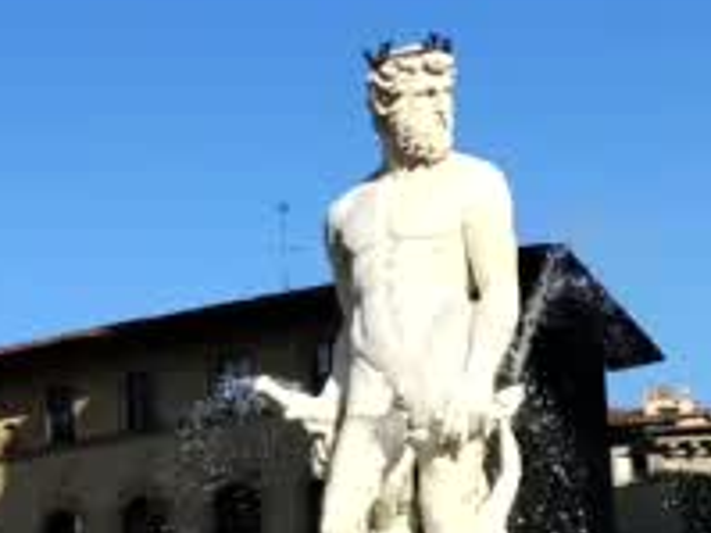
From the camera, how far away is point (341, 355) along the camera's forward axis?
15686 mm

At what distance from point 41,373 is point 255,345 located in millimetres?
6455

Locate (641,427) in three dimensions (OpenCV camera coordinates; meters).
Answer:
(7.73, 4.39, 65.94)

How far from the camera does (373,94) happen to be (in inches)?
615

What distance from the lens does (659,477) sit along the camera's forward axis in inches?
2557

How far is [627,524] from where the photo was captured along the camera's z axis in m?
63.6

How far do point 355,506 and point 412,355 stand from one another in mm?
1012

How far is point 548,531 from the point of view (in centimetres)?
5548

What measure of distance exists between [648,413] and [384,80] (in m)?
54.2

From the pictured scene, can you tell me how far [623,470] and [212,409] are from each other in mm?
14843

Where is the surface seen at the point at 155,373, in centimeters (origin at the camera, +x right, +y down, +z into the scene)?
(-476, 255, 5683)

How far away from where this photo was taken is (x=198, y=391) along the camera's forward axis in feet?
184

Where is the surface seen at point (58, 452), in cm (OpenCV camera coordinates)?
(-722, 453, 5787)

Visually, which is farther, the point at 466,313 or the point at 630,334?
the point at 630,334

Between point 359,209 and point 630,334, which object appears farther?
point 630,334

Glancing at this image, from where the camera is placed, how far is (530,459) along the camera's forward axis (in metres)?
54.7

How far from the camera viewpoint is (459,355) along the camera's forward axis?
15.1 m

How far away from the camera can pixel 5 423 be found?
59027 mm

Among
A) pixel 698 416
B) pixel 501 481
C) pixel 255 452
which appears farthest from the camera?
pixel 698 416

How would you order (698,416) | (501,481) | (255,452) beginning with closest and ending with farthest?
1. (501,481)
2. (255,452)
3. (698,416)

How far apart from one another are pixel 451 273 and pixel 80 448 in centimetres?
4299

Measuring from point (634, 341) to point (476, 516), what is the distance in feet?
152

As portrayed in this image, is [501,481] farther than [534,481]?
No
